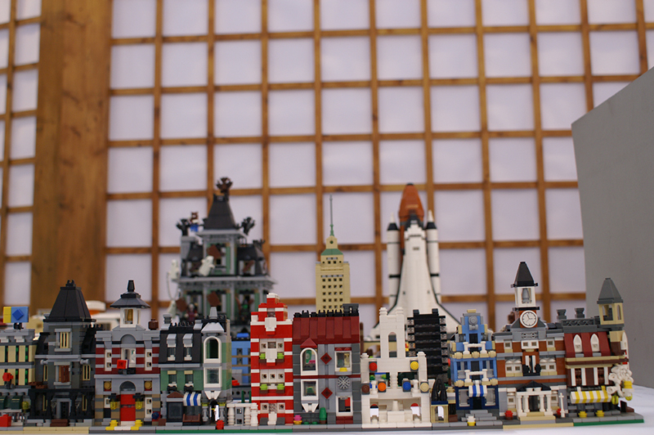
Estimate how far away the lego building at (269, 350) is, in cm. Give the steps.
Edges: (270, 292), (272, 425)
True size ~ 12.9 cm
Apparent size = sqrt((272 - 270)**2 + (425 - 292)**2) = 133 px
Focal length ~ 760 px
Distance from the camera = focal length * true size / apparent size = 760 * 12.9 / 133 = 73.7 cm
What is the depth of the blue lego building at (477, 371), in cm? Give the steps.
Edges: (469, 309), (476, 410)
True size ~ 9.7 cm
Apparent size = sqrt((476 - 469)**2 + (410 - 309)**2) = 101 px
Distance from the camera = focal length * true size / apparent size = 760 * 9.7 / 101 = 73.0 cm
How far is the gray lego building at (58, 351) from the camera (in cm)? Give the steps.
Edges: (68, 281), (64, 422)
True size ~ 14.0 cm
Apparent size = sqrt((68 - 64)**2 + (422 - 281)**2) = 141 px
Distance from the camera = focal length * true size / apparent size = 760 * 14.0 / 141 = 75.5 cm
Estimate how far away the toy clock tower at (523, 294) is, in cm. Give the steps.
Edges: (521, 261), (528, 312)
True size ~ 4.8 cm
Apparent size = sqrt((528 - 521)**2 + (312 - 261)**2) = 51 px
Distance from the camera = focal length * true size / apparent size = 760 * 4.8 / 51 = 71.5 cm
